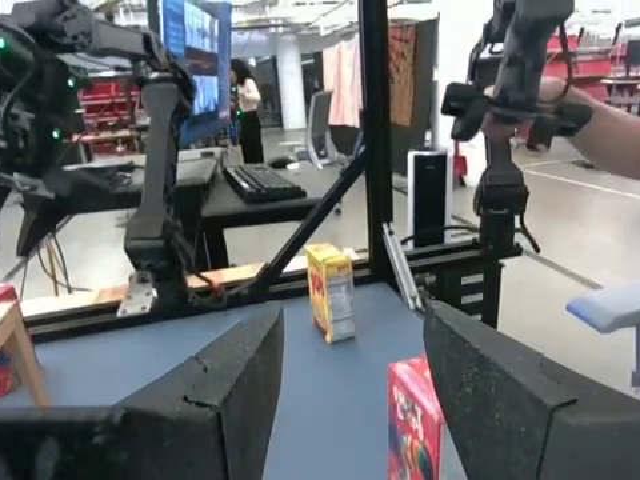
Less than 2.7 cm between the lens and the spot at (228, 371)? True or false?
false
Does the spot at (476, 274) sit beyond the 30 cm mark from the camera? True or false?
true
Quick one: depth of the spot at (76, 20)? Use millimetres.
477 mm.
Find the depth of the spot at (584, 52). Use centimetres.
It's about 435.5 cm away.
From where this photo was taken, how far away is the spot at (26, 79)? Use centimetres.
I'd estimate 42.7 cm.
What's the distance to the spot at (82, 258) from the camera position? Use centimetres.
The camera is 300.8 cm from the spot at (82, 258).
